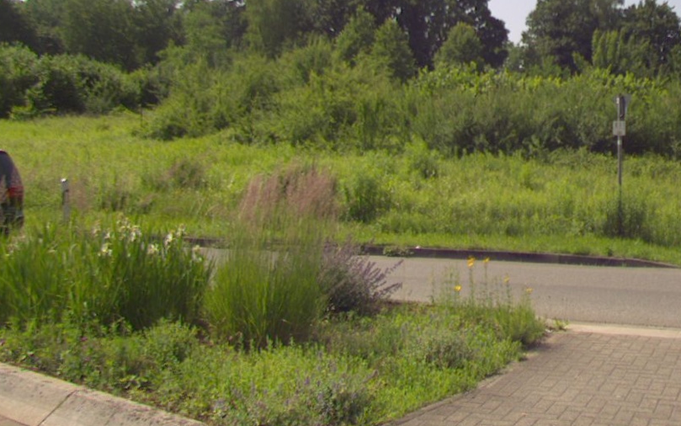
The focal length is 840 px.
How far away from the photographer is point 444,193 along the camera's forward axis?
1871 centimetres

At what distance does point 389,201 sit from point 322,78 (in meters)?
19.7

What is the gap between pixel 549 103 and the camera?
25307mm

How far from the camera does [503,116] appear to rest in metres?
25.7

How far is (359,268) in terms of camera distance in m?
7.85

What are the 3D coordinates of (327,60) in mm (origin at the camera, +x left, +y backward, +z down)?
(497, -36121, -6289)

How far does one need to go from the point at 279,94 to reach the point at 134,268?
30808 mm

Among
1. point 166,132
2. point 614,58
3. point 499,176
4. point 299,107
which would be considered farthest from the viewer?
point 614,58

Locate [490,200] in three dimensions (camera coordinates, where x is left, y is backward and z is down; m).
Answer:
(-2.86, -15.89, -0.20)

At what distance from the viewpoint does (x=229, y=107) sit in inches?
1402

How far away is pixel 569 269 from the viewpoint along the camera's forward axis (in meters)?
11.5

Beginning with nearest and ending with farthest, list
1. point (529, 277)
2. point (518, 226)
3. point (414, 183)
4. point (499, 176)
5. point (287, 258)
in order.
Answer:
point (287, 258) → point (529, 277) → point (518, 226) → point (414, 183) → point (499, 176)

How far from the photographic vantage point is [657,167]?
22564 millimetres

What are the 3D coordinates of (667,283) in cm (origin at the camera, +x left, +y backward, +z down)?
(-406, -1005, 89)

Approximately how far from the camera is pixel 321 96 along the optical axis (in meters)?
31.1

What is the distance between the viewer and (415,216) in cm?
1594

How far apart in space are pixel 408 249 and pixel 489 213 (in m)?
2.45

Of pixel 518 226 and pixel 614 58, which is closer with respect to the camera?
pixel 518 226

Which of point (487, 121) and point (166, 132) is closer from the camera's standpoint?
point (487, 121)

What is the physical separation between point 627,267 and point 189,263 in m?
7.15

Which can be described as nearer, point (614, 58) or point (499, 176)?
point (499, 176)

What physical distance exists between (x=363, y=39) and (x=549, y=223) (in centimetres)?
6629

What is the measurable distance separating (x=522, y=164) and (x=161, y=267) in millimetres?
17424
